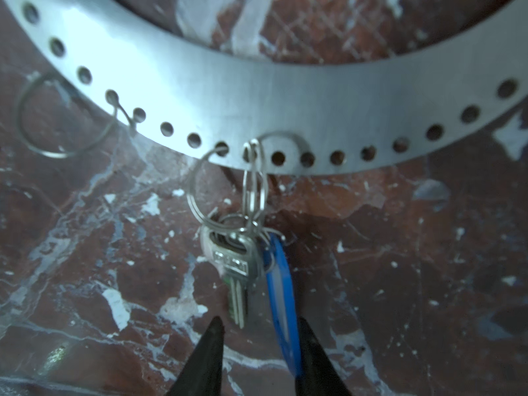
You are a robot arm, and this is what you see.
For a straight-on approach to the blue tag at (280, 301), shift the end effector 1 cm to the right and 2 cm up.
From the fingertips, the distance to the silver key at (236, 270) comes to 3 cm.
